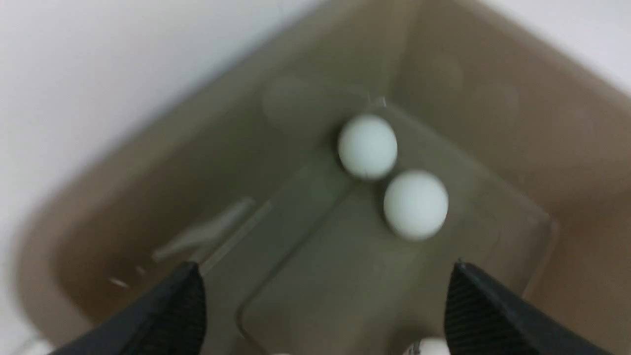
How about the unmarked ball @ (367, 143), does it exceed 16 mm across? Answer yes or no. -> Yes.
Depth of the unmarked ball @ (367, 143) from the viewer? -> 292 mm.
